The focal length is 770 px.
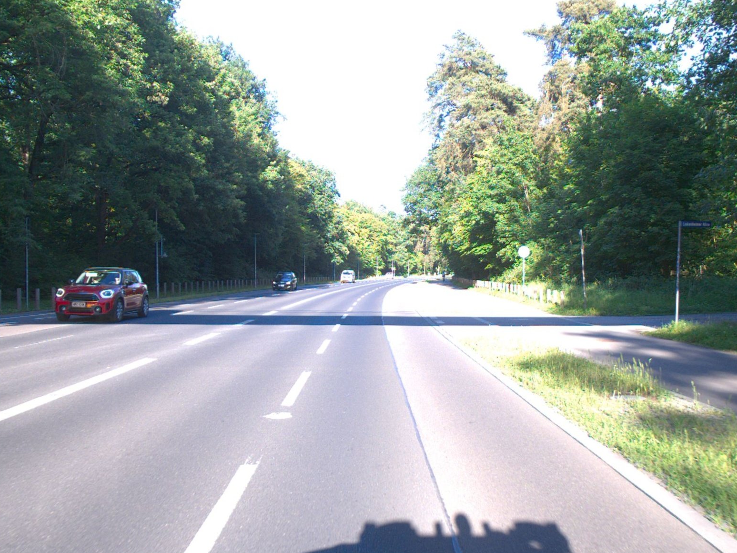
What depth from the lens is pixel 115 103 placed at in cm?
2685

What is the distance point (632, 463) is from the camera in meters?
6.44

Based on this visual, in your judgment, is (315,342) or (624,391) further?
(315,342)

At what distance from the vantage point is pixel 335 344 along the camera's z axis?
1681 centimetres

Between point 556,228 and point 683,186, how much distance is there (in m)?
22.5

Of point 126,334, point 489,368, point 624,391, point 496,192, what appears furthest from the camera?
point 496,192

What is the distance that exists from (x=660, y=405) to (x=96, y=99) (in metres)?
25.0

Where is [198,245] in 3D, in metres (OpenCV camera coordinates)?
(-14.36, -2.47, 65.34)

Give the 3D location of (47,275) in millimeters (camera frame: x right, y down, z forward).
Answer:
(-16463, -37, 39811)

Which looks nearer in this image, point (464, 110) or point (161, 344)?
point (161, 344)

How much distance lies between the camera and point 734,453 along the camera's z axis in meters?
6.43

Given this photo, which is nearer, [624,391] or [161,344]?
[624,391]

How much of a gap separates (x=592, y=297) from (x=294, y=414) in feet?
86.1

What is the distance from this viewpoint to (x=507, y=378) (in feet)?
39.0

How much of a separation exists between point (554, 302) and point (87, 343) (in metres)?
22.6

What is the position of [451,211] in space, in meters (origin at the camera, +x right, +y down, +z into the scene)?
(7.90, -5.85, 72.77)

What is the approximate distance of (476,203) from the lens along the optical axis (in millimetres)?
64520

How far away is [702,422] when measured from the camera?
7.89m

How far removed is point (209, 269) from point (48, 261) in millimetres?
25857

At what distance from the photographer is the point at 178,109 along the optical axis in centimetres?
4866

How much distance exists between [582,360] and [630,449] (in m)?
6.97

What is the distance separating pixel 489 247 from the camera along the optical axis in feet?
207

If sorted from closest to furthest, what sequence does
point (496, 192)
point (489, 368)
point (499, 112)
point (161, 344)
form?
point (489, 368), point (161, 344), point (496, 192), point (499, 112)
